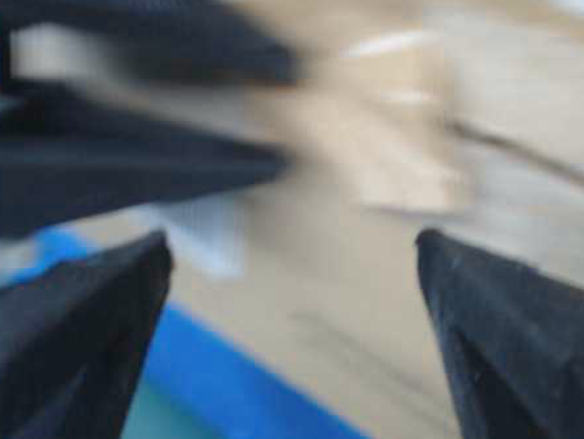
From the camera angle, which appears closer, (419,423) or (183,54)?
(183,54)

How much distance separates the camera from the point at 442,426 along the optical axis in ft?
0.659

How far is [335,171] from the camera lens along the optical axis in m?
0.191

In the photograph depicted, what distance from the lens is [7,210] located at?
16.2 centimetres

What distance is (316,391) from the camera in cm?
23.4

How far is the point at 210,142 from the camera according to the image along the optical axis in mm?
184

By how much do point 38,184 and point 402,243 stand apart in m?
0.079

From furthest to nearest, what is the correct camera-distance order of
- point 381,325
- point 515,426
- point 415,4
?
1. point 381,325
2. point 415,4
3. point 515,426

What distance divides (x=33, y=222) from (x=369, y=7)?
0.078 metres

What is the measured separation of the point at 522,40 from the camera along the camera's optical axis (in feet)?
0.472

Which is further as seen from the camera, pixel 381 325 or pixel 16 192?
pixel 381 325

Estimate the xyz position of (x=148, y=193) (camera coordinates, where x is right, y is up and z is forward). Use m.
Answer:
(-0.030, 0.005, 0.172)

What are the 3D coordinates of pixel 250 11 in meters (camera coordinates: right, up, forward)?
(-0.009, 0.046, 0.185)

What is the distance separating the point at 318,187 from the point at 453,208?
0.041 m

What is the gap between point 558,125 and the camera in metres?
0.146

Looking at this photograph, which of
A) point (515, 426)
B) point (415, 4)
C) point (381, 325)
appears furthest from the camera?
point (381, 325)

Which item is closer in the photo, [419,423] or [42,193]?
[42,193]

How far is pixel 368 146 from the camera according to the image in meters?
0.176

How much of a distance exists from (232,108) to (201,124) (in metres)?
0.014

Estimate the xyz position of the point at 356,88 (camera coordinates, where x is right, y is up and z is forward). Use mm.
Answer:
(13, 27, 173)

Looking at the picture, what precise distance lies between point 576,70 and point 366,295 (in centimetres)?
8.1

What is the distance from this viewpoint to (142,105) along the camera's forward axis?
0.766 ft

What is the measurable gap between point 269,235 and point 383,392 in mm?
50
